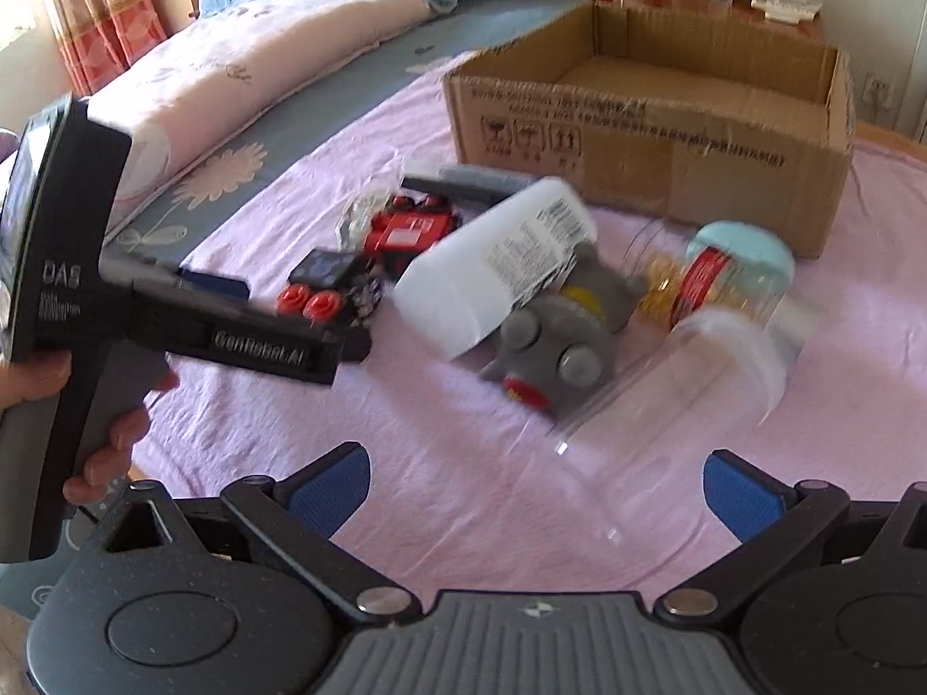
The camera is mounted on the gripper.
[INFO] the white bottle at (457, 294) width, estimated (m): 0.04
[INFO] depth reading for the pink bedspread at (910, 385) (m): 0.22
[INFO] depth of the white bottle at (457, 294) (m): 0.20
